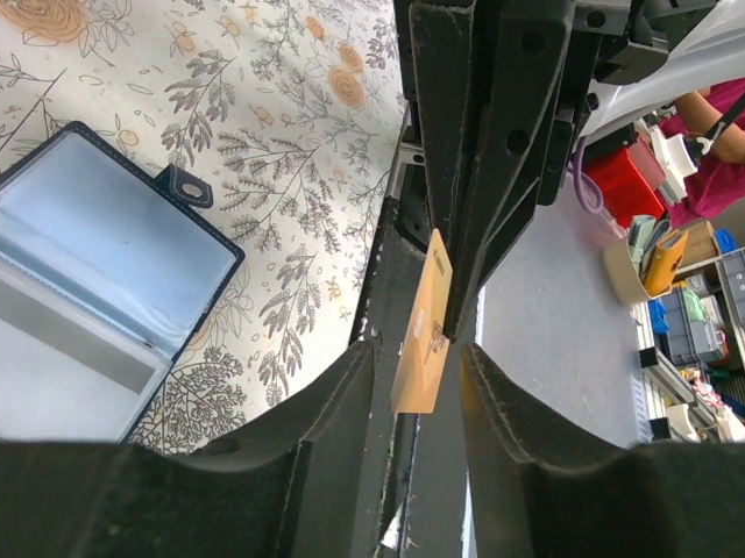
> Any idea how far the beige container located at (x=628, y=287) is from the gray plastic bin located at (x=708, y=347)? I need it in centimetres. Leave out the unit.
356.1
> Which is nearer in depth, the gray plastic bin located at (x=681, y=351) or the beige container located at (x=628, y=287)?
beige container
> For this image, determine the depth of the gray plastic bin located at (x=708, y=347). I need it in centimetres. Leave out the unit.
375.4
